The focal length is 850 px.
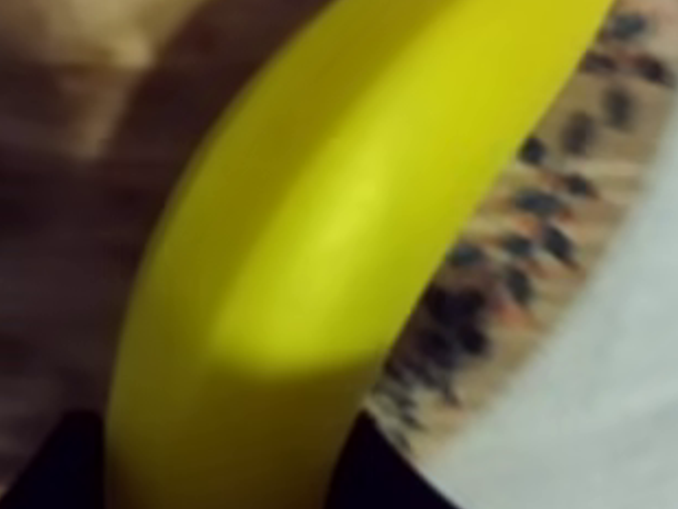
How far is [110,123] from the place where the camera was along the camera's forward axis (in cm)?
14.8

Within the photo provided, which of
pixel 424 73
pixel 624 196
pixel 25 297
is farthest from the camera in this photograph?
pixel 624 196

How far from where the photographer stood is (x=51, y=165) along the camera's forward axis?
0.148 meters

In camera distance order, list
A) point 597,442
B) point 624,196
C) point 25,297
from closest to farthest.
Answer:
point 25,297 → point 624,196 → point 597,442

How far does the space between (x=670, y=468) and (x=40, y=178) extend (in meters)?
0.193

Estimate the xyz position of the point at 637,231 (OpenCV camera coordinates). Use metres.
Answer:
(0.072, -0.006, 0.194)

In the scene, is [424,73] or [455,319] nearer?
[424,73]

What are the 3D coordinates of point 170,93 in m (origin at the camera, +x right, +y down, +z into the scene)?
(-0.030, -0.029, 0.149)

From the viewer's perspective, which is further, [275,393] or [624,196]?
[624,196]

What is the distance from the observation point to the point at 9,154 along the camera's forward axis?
0.145 metres

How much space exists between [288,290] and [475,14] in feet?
0.138

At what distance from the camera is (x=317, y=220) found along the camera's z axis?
0.322 ft

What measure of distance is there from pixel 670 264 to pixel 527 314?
0.156 feet

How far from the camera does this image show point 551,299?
0.599ft

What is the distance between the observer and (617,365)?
8.25 inches

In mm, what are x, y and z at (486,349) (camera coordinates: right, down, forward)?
(32, 20, 183)

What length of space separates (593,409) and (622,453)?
2.2 centimetres

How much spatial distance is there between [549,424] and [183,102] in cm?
12.5

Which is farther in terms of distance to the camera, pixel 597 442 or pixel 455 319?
pixel 597 442

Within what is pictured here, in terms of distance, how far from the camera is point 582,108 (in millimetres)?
168

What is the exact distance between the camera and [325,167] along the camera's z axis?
0.098 m

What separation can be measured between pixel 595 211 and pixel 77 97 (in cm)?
10.9

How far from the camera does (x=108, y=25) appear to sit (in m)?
0.141
